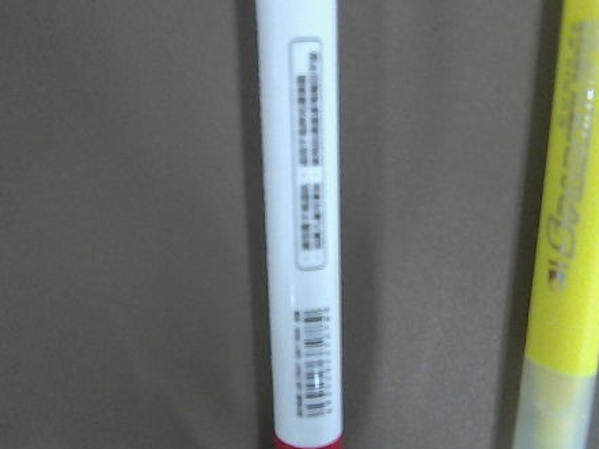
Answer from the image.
Along the viewing direction, how far away is the surface at (x=448, y=438) in inches?
The camera is 6.1 in from the surface at (x=448, y=438).
Estimate the distance from the camera to the surface at (x=173, y=205). Measure in inches.
5.3 in from the camera.
Find the depth of the surface at (x=564, y=361). Measure in inches.
It's 5.6 in away.
How far would I have to move to get from the surface at (x=448, y=438) to the surface at (x=166, y=21) in a straight line in inches?
roughly 4.6 in
what depth is the surface at (x=64, y=4) at
Measure in inches.
4.8 in from the camera.
From the surface at (x=564, y=361), how far is the surface at (x=173, y=205) in inches?
About 3.6 in.
